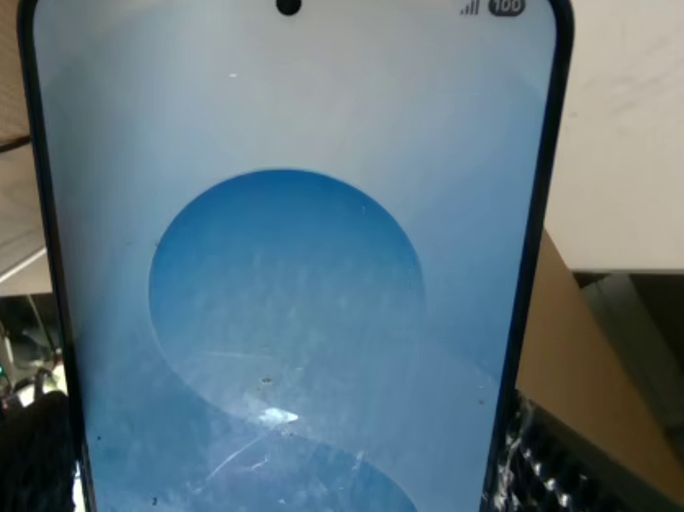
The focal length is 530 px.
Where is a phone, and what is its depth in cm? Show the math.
Position in the image: (297, 110)
Edge pixels: (47, 243), (536, 247)
Size in pixels = √((536 - 47)² + (247 - 243)²) = 489 px
Real size ≈ 7.1 cm
Distance from the camera = focal length × real size / size in pixels = 530 × 7.1 / 489 = 7.7 cm
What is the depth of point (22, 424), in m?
0.078
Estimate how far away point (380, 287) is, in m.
0.078
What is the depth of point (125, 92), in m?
0.070
